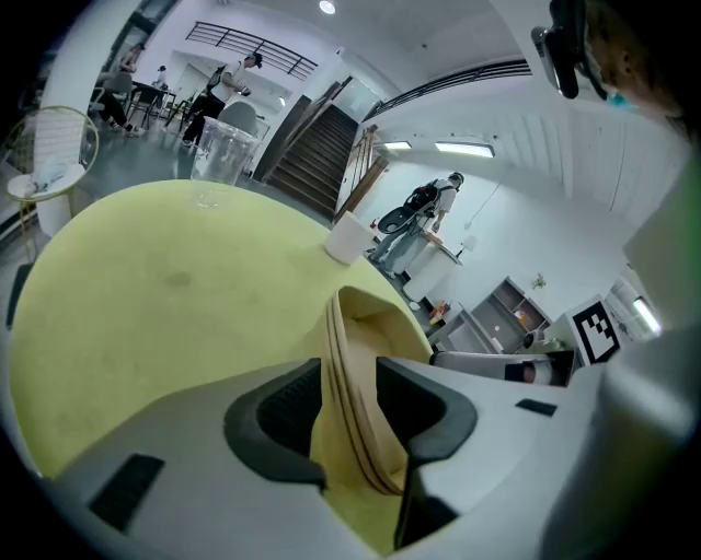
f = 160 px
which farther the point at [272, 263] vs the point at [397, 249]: The point at [397, 249]
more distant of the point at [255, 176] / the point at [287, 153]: The point at [287, 153]
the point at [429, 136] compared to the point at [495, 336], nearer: The point at [495, 336]
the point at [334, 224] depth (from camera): 2.5 metres
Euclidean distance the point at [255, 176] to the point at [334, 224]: 1.3 metres
